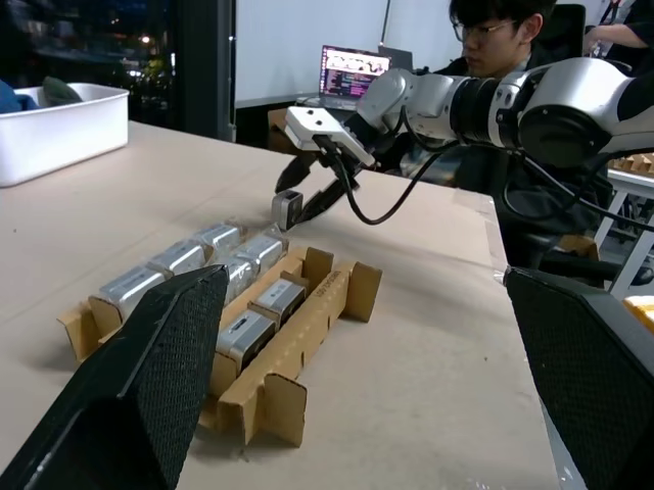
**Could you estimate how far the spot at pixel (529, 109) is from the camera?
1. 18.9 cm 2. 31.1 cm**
2.

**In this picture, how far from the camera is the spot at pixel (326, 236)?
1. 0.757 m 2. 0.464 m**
2.

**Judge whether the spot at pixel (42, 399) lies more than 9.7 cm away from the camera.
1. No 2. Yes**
2.

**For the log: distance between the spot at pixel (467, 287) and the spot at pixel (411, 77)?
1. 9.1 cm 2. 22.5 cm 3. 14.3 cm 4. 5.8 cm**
2.

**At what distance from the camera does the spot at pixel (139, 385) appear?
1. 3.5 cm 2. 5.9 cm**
2.

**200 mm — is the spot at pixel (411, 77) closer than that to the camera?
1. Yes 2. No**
2.

